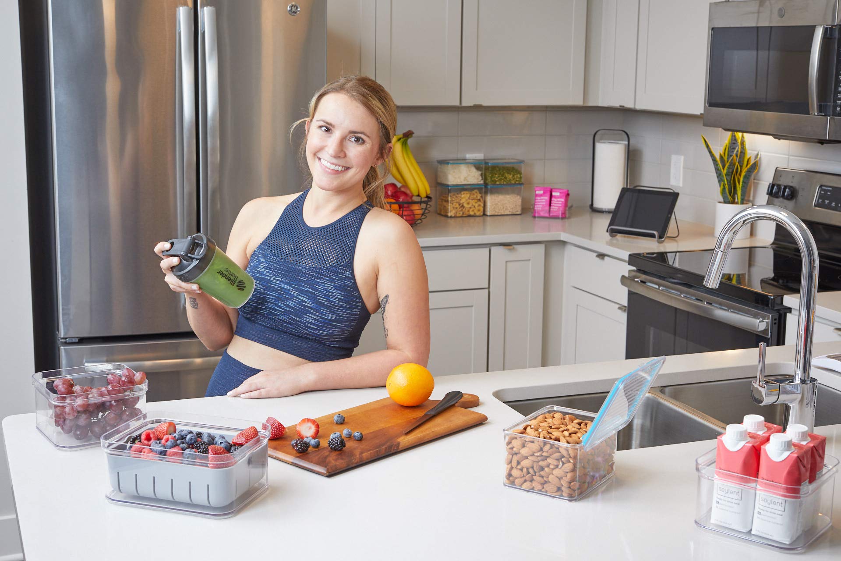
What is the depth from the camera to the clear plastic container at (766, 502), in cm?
108.9
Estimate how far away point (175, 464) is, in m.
1.135
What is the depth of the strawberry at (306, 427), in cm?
133.6
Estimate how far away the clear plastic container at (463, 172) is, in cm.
385.9
